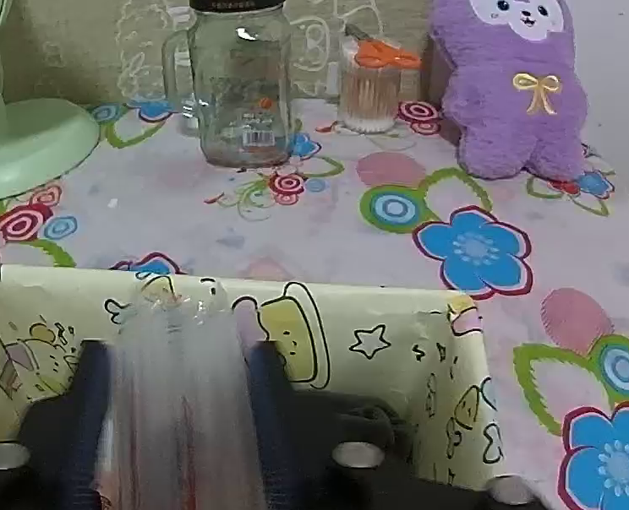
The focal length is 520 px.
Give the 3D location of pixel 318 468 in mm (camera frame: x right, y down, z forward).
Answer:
(2, 33, 77)

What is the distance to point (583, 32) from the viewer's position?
47.6 cm

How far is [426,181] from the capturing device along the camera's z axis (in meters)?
0.400

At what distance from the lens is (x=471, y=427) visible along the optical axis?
136 mm

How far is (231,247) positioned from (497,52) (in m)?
0.260

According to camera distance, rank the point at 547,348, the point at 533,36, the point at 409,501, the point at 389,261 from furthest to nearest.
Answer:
the point at 533,36, the point at 389,261, the point at 547,348, the point at 409,501

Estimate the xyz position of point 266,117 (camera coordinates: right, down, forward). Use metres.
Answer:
(-0.033, -0.101, 0.376)

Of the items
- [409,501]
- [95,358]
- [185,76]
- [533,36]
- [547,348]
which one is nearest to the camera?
[409,501]

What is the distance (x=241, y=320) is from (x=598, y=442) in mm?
200

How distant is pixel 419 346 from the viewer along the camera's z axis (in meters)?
0.177

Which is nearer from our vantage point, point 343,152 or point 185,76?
point 343,152

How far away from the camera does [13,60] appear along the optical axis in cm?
46.7

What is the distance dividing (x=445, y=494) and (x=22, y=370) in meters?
0.189

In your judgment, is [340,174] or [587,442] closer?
[587,442]

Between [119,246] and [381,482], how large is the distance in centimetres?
29.6

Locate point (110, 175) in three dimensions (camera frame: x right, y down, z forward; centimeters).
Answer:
(-16.5, -6.5, 39.7)

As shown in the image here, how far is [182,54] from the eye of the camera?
482 millimetres

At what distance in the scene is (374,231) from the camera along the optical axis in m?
0.350

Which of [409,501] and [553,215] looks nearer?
[409,501]

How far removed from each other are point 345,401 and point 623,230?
1.016ft

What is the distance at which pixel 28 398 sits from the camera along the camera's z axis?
0.677ft

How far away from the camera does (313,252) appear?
1.094ft

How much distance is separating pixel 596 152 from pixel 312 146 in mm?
286
